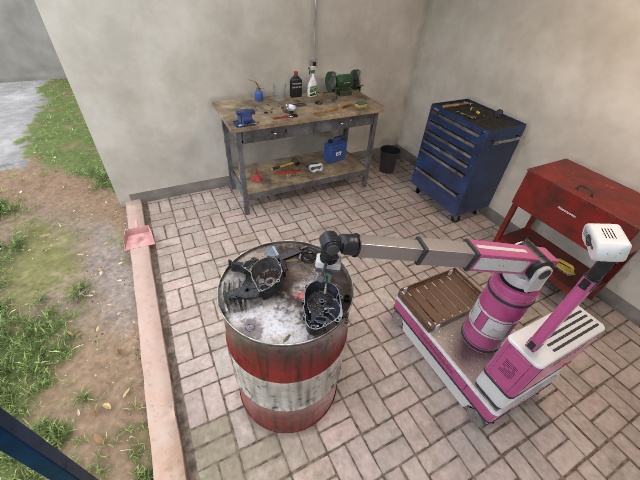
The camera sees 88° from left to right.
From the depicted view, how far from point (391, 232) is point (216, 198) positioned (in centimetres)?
181.5

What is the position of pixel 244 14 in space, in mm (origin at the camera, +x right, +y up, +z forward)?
(-622, 1858, 2707)

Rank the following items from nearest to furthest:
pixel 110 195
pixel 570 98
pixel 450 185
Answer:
pixel 570 98
pixel 450 185
pixel 110 195

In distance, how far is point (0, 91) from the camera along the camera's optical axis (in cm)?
539.6

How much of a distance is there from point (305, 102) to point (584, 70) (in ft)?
7.095

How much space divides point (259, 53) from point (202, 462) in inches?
120.85

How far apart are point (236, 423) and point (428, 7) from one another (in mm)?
4050

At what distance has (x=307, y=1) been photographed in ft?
9.370

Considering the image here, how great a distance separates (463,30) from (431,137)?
1.018 meters

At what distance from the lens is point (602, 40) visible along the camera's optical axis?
2201 mm

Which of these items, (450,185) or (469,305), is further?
(450,185)

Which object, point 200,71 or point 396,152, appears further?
point 396,152

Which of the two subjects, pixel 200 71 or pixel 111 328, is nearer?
pixel 111 328

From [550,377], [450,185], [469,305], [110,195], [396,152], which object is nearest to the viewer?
[550,377]

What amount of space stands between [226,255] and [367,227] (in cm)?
133.4

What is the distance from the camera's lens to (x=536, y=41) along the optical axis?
2558 millimetres

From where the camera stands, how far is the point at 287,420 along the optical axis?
1.680 m

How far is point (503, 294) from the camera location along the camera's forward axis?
5.319 feet

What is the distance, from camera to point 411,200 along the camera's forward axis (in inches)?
140.51

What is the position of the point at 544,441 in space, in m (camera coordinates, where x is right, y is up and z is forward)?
(1.241, -1.114, 1.816)

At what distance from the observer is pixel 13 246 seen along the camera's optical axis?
273.8cm

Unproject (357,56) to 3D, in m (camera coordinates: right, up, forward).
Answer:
(0.384, 1.879, 3.365)

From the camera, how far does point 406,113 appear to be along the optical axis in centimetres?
405.5
